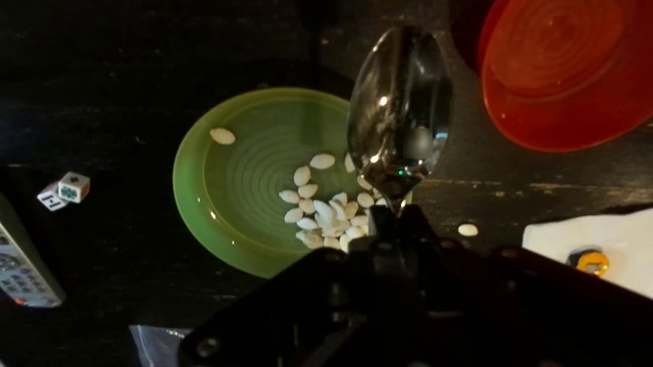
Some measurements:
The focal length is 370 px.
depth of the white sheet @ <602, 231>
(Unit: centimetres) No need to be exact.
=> That's 34 cm.
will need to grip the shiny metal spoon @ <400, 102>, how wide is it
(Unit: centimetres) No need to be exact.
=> 4 cm, roughly.
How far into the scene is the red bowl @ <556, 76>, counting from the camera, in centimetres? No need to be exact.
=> About 25 cm.
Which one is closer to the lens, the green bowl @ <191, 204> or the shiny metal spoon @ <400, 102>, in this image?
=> The shiny metal spoon, by the look of it.
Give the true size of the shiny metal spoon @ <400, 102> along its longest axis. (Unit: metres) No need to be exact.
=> It measures roughly 0.07 m.
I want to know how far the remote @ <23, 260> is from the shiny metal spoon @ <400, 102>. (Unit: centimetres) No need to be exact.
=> Just about 38 cm.
